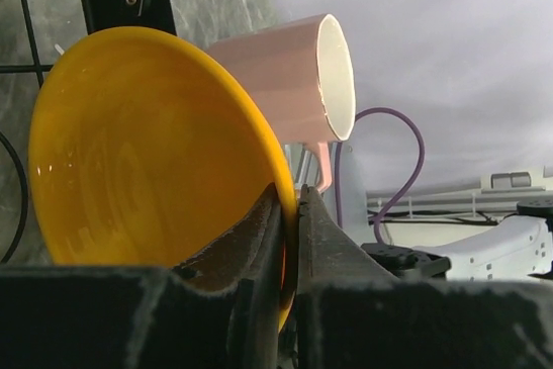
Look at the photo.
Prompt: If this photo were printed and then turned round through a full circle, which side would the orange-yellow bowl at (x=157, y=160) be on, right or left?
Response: Left

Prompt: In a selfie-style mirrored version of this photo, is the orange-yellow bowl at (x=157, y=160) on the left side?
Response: No

